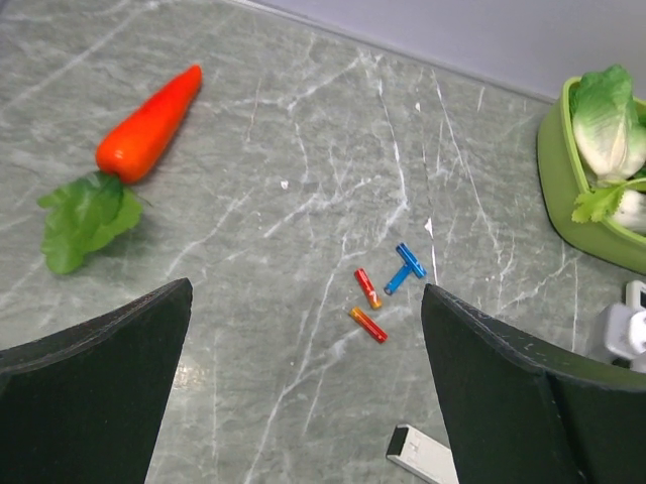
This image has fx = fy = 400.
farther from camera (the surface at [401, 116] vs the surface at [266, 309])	The surface at [401, 116]
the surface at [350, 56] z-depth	56 centimetres
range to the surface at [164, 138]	38 centimetres
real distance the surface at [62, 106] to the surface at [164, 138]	11 centimetres
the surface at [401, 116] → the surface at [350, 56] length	12 centimetres
